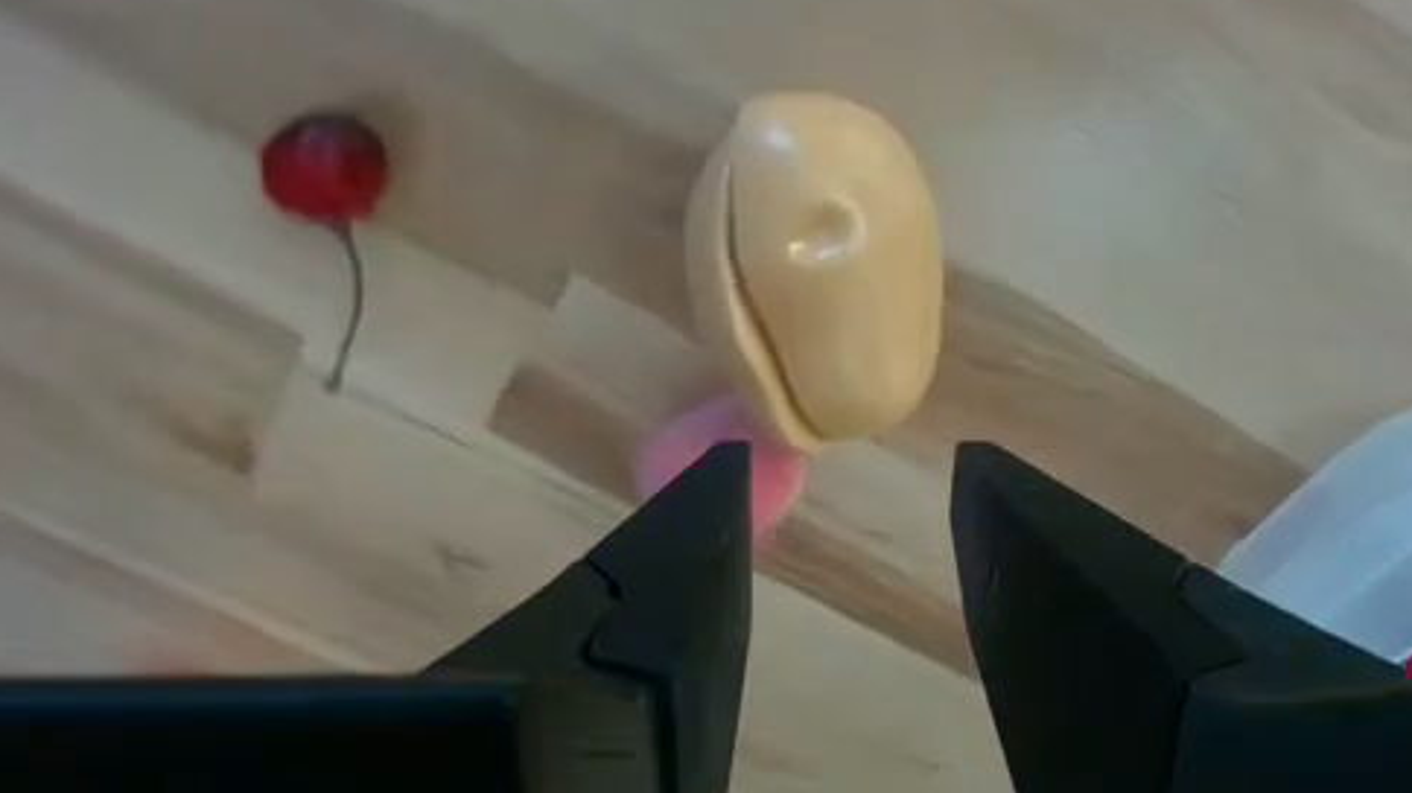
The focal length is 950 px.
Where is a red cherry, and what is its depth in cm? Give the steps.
Position in the image: (325, 153)
Edges: (323, 115), (323, 220)
Apparent size = 220 - 115 = 105 px
Real size: about 1.8 cm
Depth = focal length * real size / apparent size = 950 * 1.8 / 105 = 16.3 cm
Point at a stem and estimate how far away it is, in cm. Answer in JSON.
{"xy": [345, 228], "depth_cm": 18.2}
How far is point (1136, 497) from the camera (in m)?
0.202
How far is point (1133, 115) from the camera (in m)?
0.165
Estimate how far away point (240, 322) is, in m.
0.194
